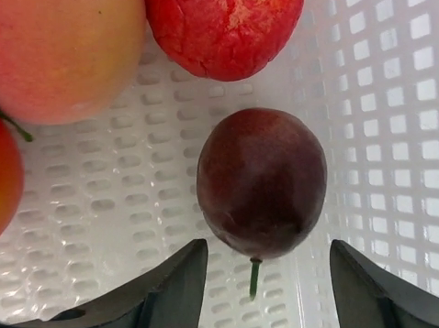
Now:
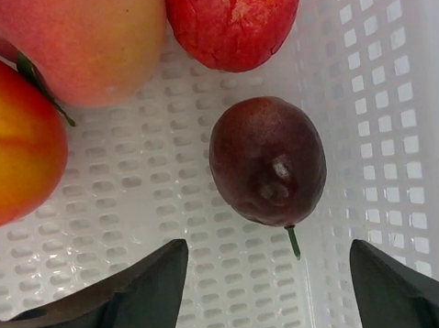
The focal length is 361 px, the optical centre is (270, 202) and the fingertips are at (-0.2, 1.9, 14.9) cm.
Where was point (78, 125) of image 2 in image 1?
[35, 139]
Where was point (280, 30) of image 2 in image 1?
[283, 39]
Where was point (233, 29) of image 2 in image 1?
[230, 37]
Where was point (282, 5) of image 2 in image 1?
[287, 10]
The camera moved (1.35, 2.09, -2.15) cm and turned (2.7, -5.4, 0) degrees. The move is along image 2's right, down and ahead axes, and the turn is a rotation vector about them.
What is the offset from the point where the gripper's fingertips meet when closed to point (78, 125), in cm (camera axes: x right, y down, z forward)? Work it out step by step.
In image 1: (35, 139)
Lens distortion: small
Corrected for the turn = (35, 139) rotated by (-2.7, 5.4, 0) degrees = (82, 159)
Shift in y = 159 - 125 = 34 px
Pixels from centre = 159 - 202 = -43 px
Depth = (focal length × move down - pixels from centre × move ahead) / shift = (361 × 2.09 - (-43) × (-2.15)) / 34 = (754.49 - 92.45) / 34 = 662.04 / 34 = 19.5 cm
Right of the camera ≈ -10.5 cm
Down from the camera ≈ -4.3 cm
From the fingertips = (right, down, depth) - fingertips = (-10.5, -4.3, 19.5) - (-0.2, 1.9, 14.9) = (-10.3, -6.2, 4.6) cm
Between the fingers? no
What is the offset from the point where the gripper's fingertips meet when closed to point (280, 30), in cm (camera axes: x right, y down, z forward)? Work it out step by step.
In image 1: (283, 39)
Lens distortion: small
Corrected for the turn = (283, 39) rotated by (-2.7, 5.4, 0) degrees = (317, 58)
Shift in x = 317 - 280 = 37 px
Pixels from centre = 317 - 270 = 47 px
Depth = (focal length × move right - pixels from centre × move ahead) / shift = (361 × 1.35 - 47 × (-2.15)) / 37 = (487.35 - (-101.05)) / 37 = 588.4 / 37 = 15.9 cm
Right of the camera = (x - centre x) × depth / focal length = (280 - 270) × 15.9 / 361 = 0.4 cm
Down from the camera = (y - centre y) × depth / focal length = (30 - 202) × 15.9 / 361 = -7.6 cm
From the fingertips = (right, down, depth) - fingertips = (0.4, -7.6, 15.9) - (-0.2, 1.9, 14.9) = (0.6, -9.5, 1.0) cm
Between the fingers? no
